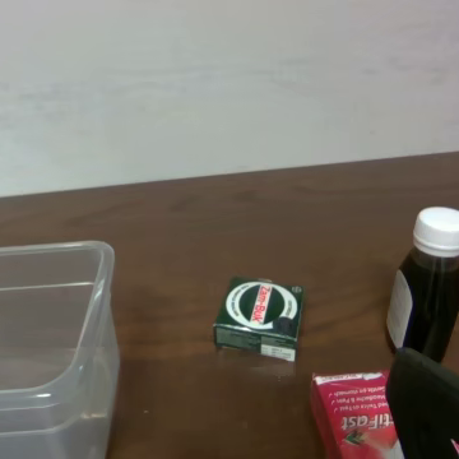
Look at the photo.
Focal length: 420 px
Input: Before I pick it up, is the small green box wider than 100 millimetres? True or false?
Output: False
